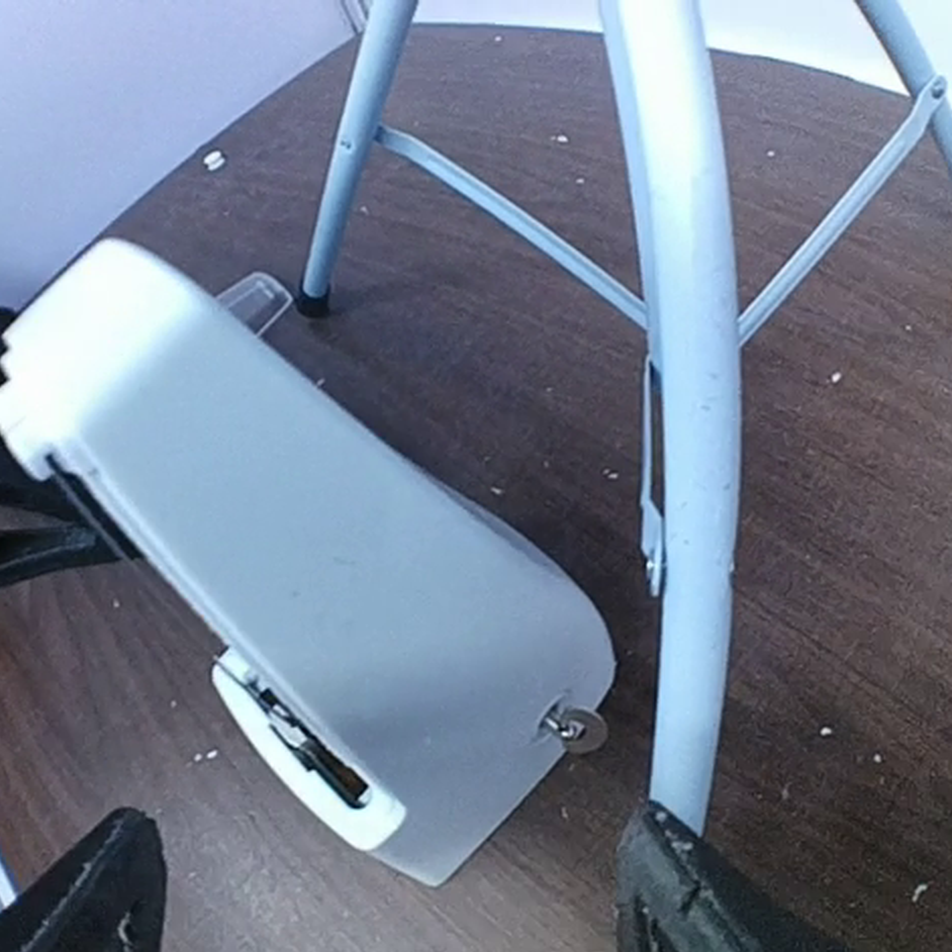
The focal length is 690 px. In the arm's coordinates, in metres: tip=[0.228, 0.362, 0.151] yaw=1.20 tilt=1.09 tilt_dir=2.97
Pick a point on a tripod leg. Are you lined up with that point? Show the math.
Tripod leg: at (670, 304)
Spot straight below the gripper: (537, 882)
Gap right in the picture ≈ 0.058 m
Gap up in the picture ≈ 0.066 m
Picture right, in the arm's axes = (cos(yaw), sin(yaw)) = (cos(1.20), sin(1.20)) = (0.362, 0.932)
Picture up, in the arm's axes = (-sin(yaw), cos(yaw)) = (-0.932, 0.362)
Move = gap right · picture right + gap up · picture up = 0.058 · (0.362, 0.932) + 0.066 · (-0.932, 0.362) = (-0.041, 0.078) m
Target = tip + move = (0.228, 0.362) + (-0.041, 0.078) = (0.187, 0.440) m
Distance to move = √((-0.041)² + 0.078²) = 0.088 m
Lined up (within 0.02 m)? 0.088 ≥ 0.02, so no
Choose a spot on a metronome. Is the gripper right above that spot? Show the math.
Metronome: at (306, 546)
Spot straight below the gripper: (537, 882)
Gap right in the picture ≈ -0.007 m
Gap up in the picture ≈ 0.045 m
Picture right, in the arm's axes = (cos(yaw), sin(yaw)) = (cos(1.20), sin(1.20)) = (0.362, 0.932)
Picture up, in the arm's axes = (-sin(yaw), cos(yaw)) = (-0.932, 0.362)
Move = gap right · picture right + gap up · picture up = -0.007 · (0.362, 0.932) + 0.045 · (-0.932, 0.362) = (-0.044, 0.010) m
Target = tip + move = (0.228, 0.362) + (-0.044, 0.010) = (0.184, 0.372) m
Distance to move = √((-0.044)² + 0.010²) = 0.045 m
Lined up (within 0.02 m)? 0.045 ≥ 0.02, so no
